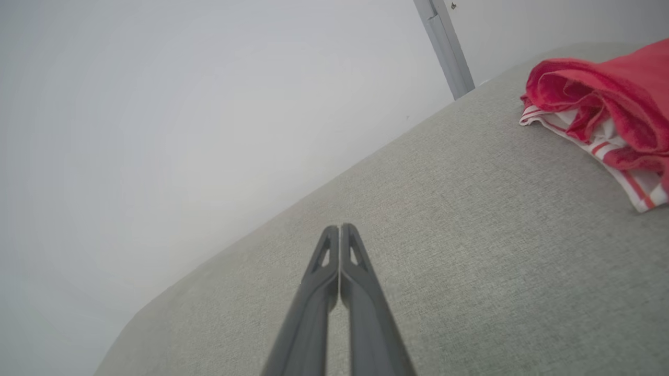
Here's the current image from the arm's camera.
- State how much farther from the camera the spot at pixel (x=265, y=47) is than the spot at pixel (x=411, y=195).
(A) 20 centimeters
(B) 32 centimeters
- (A)
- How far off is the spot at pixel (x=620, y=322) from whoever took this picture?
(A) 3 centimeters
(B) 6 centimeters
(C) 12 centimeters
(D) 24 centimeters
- (C)
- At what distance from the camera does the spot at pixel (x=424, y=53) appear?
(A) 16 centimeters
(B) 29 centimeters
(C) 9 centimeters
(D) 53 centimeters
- (D)
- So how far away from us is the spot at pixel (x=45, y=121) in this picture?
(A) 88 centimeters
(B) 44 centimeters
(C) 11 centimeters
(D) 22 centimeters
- (B)
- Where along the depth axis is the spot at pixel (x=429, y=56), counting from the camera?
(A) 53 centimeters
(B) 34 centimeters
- (A)
